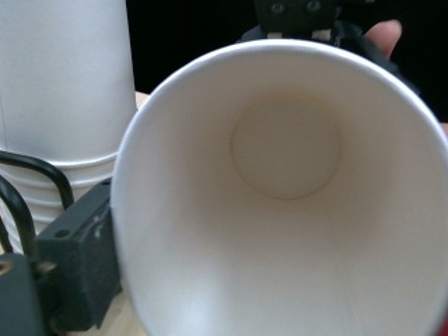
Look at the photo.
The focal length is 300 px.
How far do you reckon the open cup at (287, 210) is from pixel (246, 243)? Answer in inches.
1.5 inches.

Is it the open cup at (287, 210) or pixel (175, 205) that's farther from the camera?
The open cup at (287, 210).

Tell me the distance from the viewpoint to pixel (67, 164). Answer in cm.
16.8 centimeters.

